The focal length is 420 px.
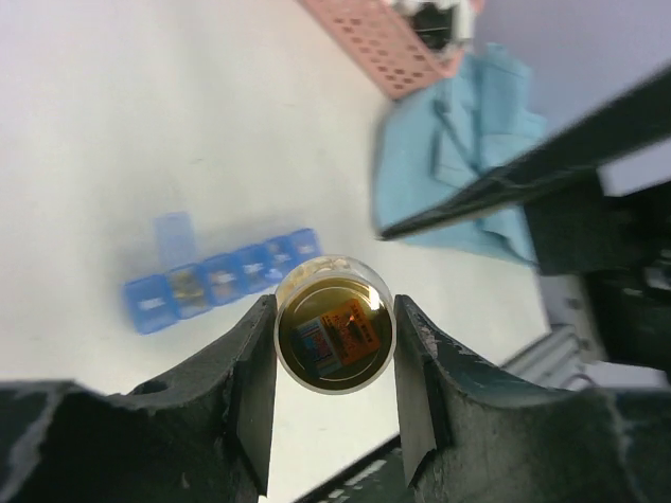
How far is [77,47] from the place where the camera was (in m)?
0.318

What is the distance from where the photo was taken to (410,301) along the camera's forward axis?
0.453ft

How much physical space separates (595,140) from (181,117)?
12.63 inches

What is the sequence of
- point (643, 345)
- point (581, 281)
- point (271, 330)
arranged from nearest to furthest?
1. point (271, 330)
2. point (643, 345)
3. point (581, 281)

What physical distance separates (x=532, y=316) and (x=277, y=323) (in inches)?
23.76

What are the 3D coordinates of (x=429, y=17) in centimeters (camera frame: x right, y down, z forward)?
(10.2, -25.4, 44.3)

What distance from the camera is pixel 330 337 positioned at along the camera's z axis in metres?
0.127

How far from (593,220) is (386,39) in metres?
0.368

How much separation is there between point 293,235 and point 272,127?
0.117 meters

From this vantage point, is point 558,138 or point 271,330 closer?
point 271,330

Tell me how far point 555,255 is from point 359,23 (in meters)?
0.373

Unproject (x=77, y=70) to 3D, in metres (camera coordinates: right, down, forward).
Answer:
(-0.196, -0.138, 0.315)

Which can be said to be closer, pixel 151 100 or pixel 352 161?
pixel 151 100

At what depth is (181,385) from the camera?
0.075 m

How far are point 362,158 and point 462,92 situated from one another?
0.665 feet

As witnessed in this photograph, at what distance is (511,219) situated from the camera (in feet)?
1.848

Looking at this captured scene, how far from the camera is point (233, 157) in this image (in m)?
0.379

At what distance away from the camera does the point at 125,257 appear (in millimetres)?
311

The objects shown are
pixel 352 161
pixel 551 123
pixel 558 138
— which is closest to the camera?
pixel 558 138

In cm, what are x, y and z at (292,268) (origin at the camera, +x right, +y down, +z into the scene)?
(-3.8, 1.5, 36.7)

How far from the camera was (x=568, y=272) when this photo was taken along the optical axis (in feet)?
0.604

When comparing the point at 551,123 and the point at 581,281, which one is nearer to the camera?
the point at 581,281

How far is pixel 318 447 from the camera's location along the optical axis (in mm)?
372
